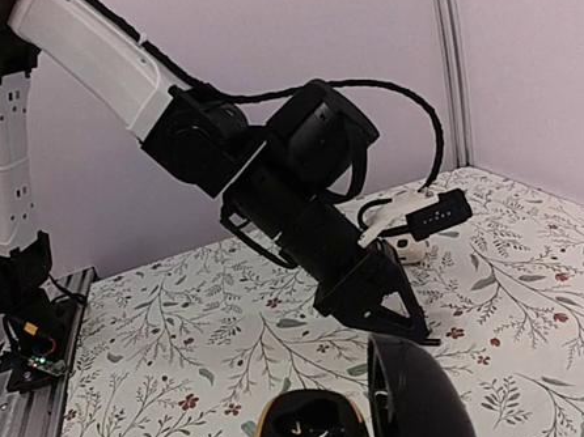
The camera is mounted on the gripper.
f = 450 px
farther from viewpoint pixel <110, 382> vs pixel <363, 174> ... pixel <110, 382>
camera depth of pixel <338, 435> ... 8.2 centimeters
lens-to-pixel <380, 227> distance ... 34.6 centimeters
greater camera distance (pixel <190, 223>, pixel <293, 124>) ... pixel <190, 223>
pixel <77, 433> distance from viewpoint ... 34.6 centimeters
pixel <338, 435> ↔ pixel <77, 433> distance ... 36.9 centimeters
